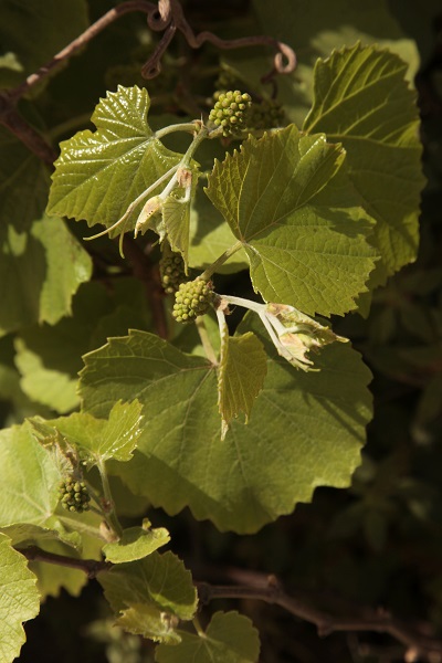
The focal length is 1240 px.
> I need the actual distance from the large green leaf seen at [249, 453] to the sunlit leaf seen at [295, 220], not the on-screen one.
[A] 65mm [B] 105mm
B
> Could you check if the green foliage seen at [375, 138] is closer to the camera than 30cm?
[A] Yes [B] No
B
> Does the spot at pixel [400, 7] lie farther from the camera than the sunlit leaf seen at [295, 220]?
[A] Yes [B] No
A
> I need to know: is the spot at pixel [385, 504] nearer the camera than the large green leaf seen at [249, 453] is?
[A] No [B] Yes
A
